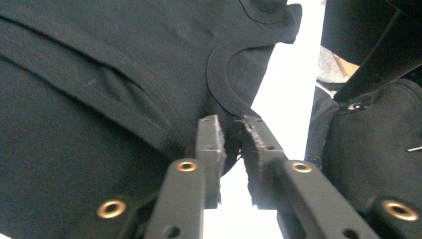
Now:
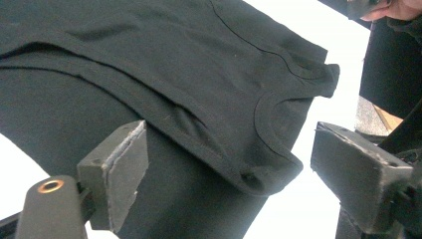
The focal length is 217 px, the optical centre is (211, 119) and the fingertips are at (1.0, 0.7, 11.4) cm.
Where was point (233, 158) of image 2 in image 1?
[179, 126]
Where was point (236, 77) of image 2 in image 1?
[182, 25]
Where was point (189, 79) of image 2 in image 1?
[120, 30]
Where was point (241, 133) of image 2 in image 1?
[191, 93]
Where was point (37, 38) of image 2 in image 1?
out of view
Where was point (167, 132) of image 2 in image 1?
[89, 101]
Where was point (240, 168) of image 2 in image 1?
[187, 138]
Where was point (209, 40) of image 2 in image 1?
out of view
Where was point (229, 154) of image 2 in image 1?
[173, 121]
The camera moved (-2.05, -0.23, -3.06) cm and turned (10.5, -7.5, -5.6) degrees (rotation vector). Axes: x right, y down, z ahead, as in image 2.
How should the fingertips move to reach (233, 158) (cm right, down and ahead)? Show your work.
Match in image 1: (179, 126)
Lens distortion: small
Without the rotation = (179, 126) rotated by (-10.5, 7.5, 5.6) degrees = (205, 164)
Shift in x = 205 − 233 = -28 px
Pixels from centre = 205 − 211 = -6 px
Depth = (focal length × move right − pixels from centre × move ahead) ÷ shift = (217 × (-2.05) − (-6) × (-3.06)) ÷ (-28) = (-444.85 − 18.36) ÷ (-28) = -463.21 ÷ (-28) = 16.5 cm
Right of the camera = (x − centre x) × depth ÷ focal length = (233 − 211) × 16.5 ÷ 217 = 1.7 cm
Down from the camera = (y − centre y) × depth ÷ focal length = (158 − 119) × 16.5 ÷ 217 = 3.0 cm
From the fingertips = (right, down, depth) − fingertips = (1.7, 3.0, 16.5) − (1.0, 0.7, 11.4) = (0.7, 2.3, 5.1) cm
Would closing now pinch that exact spot? no
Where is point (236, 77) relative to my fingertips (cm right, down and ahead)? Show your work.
Match in image 1: (182, 25)
Lens distortion: small
Without the rotation = (182, 25) rotated by (-10.5, 7.5, 5.6) degrees = (218, 69)
Shift in x = 218 − 236 = -18 px
Pixels from centre = 218 − 211 = 7 px
Depth = (focal length × move right − pixels from centre × move ahead) ÷ shift = (217 × (-2.05) − 7 × (-3.06)) ÷ (-18) = (-444.85 − (-21.42)) ÷ (-18) = -423.43 ÷ (-18) = 23.5 cm
Right of the camera = (x − centre x) × depth ÷ focal length = (236 − 211) × 23.5 ÷ 217 = 2.7 cm
Down from the camera = (y − centre y) × depth ÷ focal length = (77 − 119) × 23.5 ÷ 217 = -4.5 cm
From the fingertips = (right, down, depth) − fingertips = (2.7, -4.5, 23.5) − (1.0, 0.7, 11.4) = (1.7, -5.2, 12.1) cm
Would closing now pinch that exact spot? no
